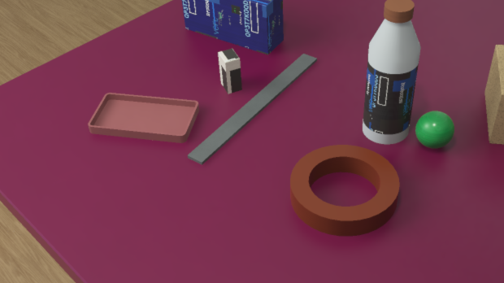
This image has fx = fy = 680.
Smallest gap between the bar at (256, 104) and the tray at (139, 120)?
0.8 in

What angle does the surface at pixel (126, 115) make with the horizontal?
0°

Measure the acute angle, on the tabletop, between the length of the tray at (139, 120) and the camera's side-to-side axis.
12°

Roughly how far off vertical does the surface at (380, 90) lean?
0°

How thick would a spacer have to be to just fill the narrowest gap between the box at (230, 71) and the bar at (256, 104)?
1.0 in

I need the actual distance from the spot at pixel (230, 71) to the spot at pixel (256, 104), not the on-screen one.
2.1 in

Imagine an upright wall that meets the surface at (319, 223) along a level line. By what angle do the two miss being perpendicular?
90°

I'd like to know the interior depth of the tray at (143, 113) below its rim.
0.3 in

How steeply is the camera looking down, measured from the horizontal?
41°

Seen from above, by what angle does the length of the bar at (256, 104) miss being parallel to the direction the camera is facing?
39°

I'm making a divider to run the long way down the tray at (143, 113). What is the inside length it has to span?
4.8 in

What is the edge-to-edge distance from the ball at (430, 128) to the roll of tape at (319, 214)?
2.3 in

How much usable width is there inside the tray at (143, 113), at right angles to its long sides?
2.5 in

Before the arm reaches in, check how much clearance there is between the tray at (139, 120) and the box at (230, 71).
1.8 in

